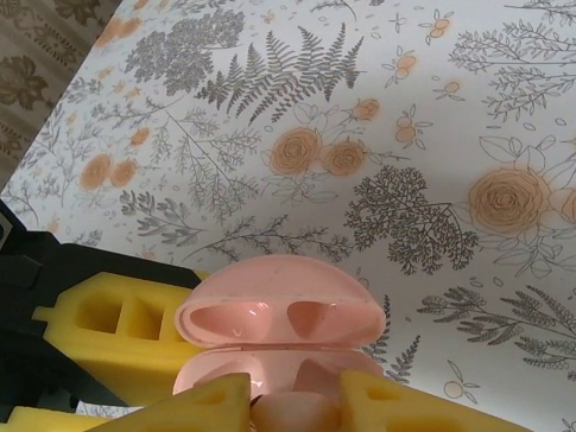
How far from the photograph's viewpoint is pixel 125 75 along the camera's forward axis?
0.498m

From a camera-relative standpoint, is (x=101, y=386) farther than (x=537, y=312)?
No

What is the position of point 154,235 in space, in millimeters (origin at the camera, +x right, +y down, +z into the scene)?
(-105, 15, 366)

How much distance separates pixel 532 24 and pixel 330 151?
0.150 metres

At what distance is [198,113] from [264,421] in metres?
0.352

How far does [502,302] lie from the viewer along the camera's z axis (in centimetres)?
22.8

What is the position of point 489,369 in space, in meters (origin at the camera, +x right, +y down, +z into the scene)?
(0.096, 0.073, 0.218)

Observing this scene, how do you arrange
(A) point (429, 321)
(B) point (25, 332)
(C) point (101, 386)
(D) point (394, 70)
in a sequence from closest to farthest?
(B) point (25, 332)
(C) point (101, 386)
(A) point (429, 321)
(D) point (394, 70)

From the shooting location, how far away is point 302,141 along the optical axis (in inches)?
13.24

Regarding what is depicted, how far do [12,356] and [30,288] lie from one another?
2.0 centimetres

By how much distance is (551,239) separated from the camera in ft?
0.756

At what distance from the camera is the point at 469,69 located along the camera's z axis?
297 mm

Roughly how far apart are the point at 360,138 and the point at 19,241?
0.225 m

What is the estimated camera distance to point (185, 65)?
0.452m

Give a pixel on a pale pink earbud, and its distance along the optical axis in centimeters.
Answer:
(292,425), 8.7 centimeters

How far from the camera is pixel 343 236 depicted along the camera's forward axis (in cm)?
28.7

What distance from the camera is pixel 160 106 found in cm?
44.0
